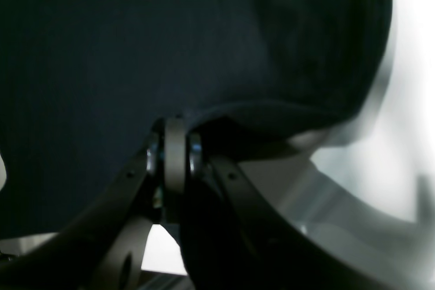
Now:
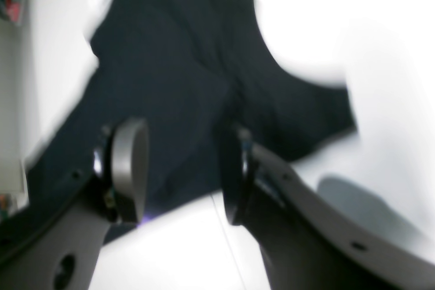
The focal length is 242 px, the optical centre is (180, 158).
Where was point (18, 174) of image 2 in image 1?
out of view
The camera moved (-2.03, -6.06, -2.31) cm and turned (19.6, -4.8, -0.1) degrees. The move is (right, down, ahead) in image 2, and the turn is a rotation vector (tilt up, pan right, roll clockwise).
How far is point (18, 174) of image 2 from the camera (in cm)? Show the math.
Match in image 1: out of view, so can't triangulate
Depth ~ 71.7 cm
